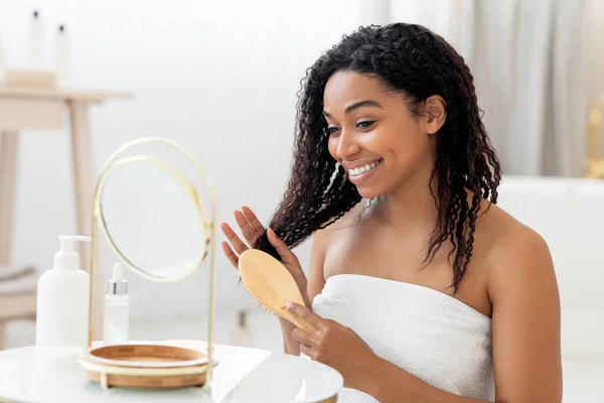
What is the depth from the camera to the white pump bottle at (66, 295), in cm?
223.1
